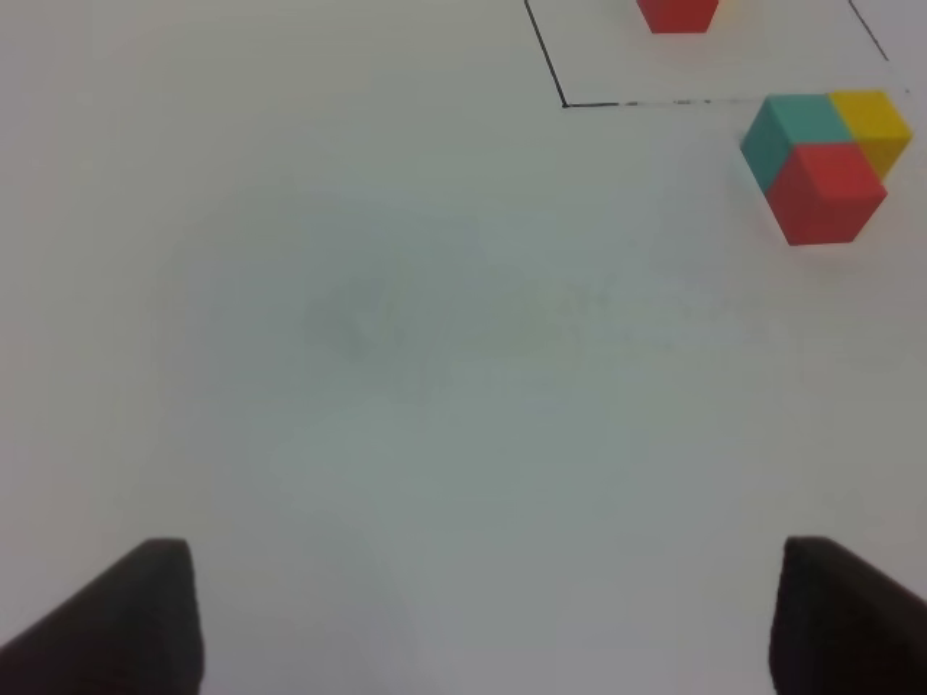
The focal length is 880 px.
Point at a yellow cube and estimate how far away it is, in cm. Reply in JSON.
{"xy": [877, 126], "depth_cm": 45.0}
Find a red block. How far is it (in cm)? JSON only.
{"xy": [826, 194], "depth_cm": 42.3}
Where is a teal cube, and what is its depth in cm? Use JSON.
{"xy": [790, 119], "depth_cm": 45.0}
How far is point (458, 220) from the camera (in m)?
0.431
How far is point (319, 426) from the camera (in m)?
0.357
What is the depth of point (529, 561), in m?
0.336
